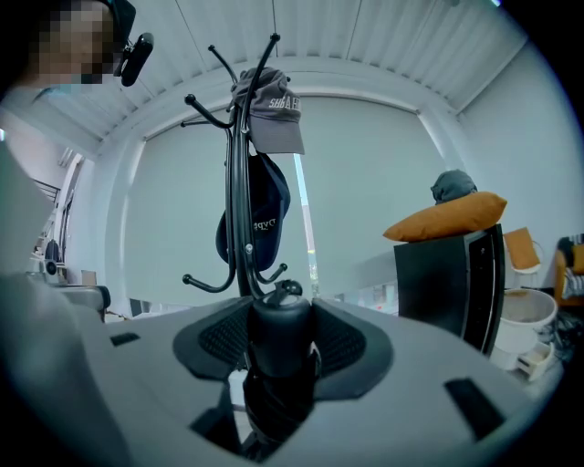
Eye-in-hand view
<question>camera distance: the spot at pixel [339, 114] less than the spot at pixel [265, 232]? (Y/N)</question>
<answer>N.</answer>
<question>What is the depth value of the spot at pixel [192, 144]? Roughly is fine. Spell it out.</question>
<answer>Ninety-nine centimetres.</answer>
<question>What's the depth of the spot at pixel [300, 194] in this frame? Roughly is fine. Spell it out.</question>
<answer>Eighty-eight centimetres.</answer>
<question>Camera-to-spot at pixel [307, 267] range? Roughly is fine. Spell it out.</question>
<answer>Eighty-three centimetres.</answer>
